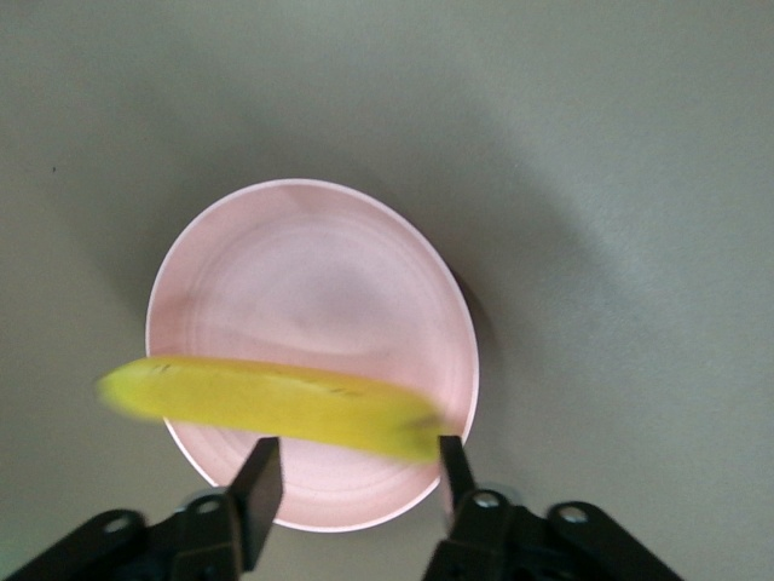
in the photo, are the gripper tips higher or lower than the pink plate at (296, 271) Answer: lower
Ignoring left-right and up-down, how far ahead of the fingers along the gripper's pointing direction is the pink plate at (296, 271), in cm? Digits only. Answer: 11.1
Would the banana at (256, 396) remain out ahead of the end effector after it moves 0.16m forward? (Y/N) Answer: N
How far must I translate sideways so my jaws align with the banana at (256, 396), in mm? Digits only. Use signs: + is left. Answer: 54
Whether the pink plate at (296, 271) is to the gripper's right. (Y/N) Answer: N
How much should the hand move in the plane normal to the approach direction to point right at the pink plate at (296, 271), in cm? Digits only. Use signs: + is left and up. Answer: [4.1, 5.9]
